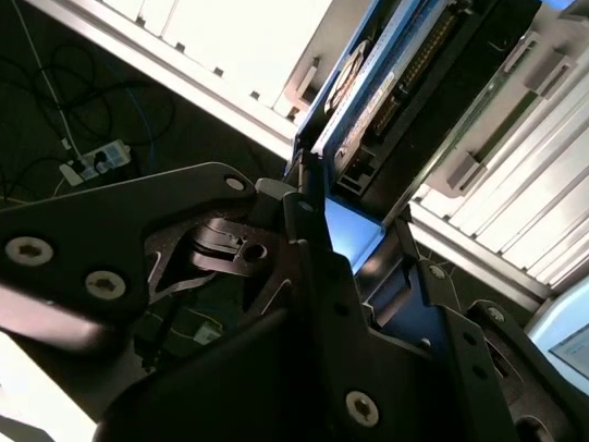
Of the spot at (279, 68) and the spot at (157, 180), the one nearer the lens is the spot at (157, 180).
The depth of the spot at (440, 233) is 18.4 inches.
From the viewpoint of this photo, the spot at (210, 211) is 4.0 inches away.
